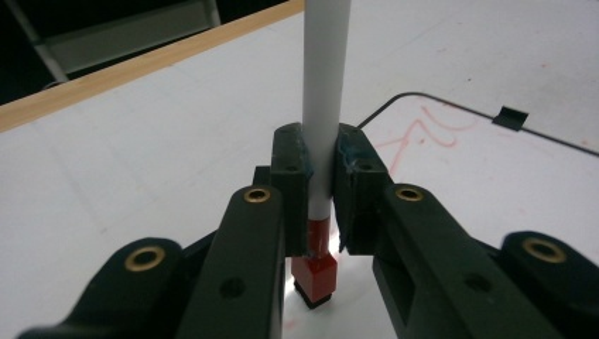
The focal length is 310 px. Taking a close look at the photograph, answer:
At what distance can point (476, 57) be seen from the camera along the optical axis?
0.275m

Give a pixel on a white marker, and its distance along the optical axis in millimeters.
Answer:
(325, 85), 89 millimeters

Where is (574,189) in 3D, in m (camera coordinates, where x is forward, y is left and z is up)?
(0.159, -0.143, -0.011)

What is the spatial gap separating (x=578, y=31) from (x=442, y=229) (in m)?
0.369

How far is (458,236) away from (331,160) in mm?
47

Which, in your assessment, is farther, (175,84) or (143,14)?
(143,14)

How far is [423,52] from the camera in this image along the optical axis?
287 mm

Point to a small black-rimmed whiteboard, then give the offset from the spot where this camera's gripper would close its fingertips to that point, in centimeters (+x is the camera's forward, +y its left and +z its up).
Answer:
(495, 175), offset (6.1, -10.3, -0.8)

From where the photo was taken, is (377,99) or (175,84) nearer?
(377,99)

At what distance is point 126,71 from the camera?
337 mm

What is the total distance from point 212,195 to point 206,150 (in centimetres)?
4.2

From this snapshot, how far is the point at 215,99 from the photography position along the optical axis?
0.249 metres

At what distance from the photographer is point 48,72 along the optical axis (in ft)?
4.147

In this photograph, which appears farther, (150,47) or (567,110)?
(150,47)

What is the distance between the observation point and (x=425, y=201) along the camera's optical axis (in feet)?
0.241

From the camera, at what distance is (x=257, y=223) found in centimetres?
6.6

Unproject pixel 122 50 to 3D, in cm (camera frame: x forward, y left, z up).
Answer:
(139.8, 81.6, 55.0)

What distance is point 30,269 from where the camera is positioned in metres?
0.148

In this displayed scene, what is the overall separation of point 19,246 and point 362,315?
17.5cm
